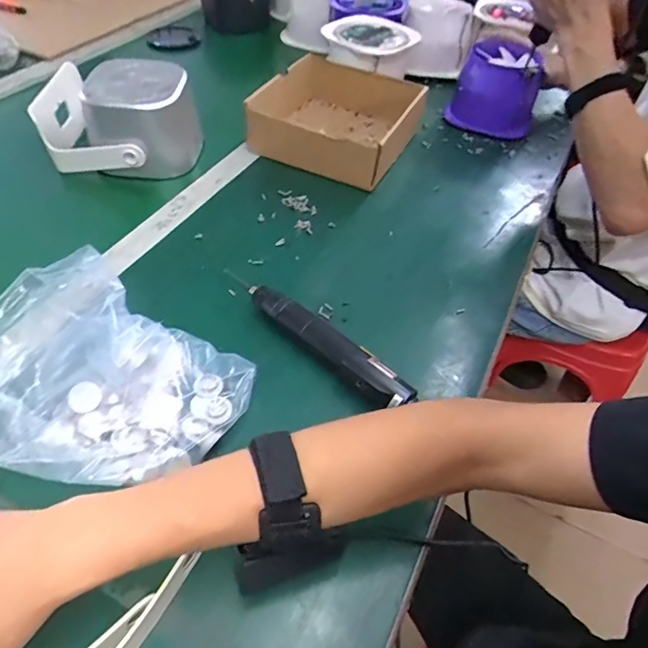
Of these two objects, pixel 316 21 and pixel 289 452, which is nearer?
pixel 289 452

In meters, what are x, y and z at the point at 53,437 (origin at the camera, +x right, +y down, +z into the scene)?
(-0.219, 0.092, 0.395)

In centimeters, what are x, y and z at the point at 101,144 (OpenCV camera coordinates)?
(-29.1, -23.5, 63.8)

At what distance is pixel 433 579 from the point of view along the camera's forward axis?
573 millimetres

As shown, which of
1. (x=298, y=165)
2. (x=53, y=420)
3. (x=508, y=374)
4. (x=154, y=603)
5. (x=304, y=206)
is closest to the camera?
(x=154, y=603)

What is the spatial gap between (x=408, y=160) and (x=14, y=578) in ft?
2.12

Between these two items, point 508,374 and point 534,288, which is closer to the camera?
point 534,288

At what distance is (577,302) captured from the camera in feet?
2.56

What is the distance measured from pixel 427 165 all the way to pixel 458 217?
0.11 m

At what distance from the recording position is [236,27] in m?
1.00

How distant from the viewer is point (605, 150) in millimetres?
542

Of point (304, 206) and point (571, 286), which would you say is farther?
point (571, 286)

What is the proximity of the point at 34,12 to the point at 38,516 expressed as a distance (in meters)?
1.18

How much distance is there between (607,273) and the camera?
2.462 ft

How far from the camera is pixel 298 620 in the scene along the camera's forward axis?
1.105 feet

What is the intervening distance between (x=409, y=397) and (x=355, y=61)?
58.2 centimetres

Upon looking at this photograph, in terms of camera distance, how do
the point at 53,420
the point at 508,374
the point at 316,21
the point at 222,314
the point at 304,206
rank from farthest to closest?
the point at 508,374, the point at 316,21, the point at 304,206, the point at 222,314, the point at 53,420

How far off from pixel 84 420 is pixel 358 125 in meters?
0.58

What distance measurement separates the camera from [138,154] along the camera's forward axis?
24.85 inches

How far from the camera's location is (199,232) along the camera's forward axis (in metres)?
0.58

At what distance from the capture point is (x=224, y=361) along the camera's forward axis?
0.43 meters

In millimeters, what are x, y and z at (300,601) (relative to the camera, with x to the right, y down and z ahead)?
(-17, 195, 344)

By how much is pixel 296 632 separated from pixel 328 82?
2.398ft
